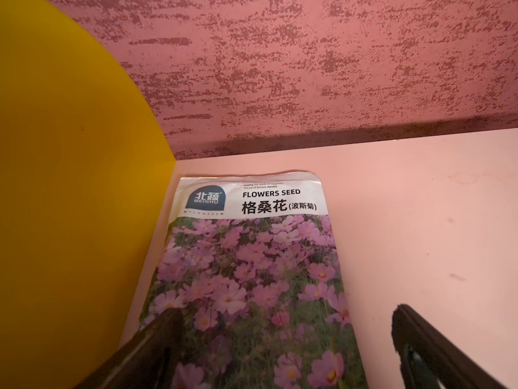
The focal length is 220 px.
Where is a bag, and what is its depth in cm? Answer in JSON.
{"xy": [249, 272], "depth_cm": 12.3}
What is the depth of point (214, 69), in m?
0.27
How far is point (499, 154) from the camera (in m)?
0.20
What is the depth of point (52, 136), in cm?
8.5
